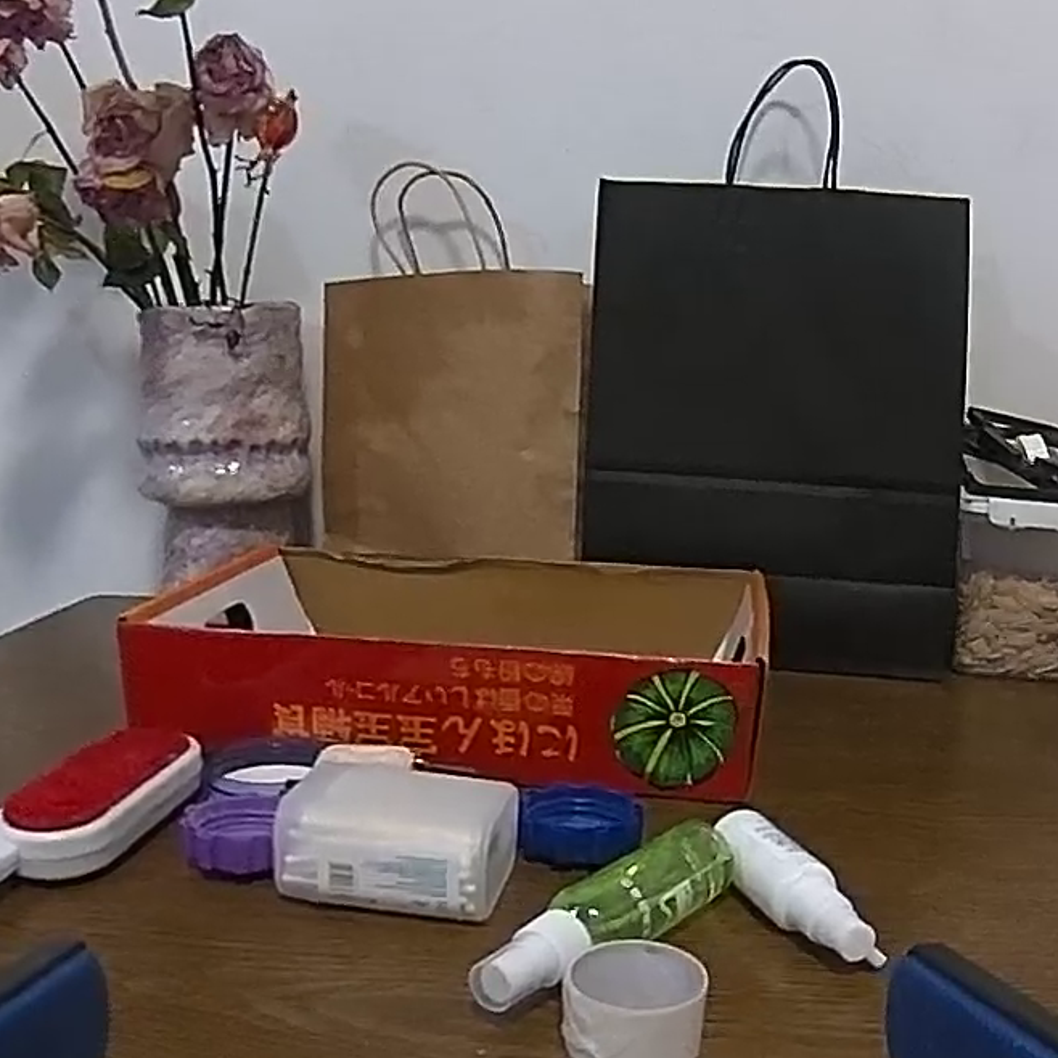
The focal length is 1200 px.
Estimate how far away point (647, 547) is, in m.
0.806
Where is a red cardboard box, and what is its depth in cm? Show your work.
Pixel: (600, 674)
Opposite edges: (117, 626), (761, 689)
Size in the image = sqrt((761 - 117)**2 + (689 - 626)**2) = 647 px
Actual size ~ 32.5 cm
Distance = focal length * actual size / size in the image = 1200 * 32.5 / 647 = 60.3 cm
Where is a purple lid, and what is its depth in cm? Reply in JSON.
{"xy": [225, 833], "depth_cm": 47.0}
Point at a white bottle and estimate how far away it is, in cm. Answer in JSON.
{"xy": [780, 877], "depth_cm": 43.9}
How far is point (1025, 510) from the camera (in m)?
0.743
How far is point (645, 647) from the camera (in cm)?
78.6
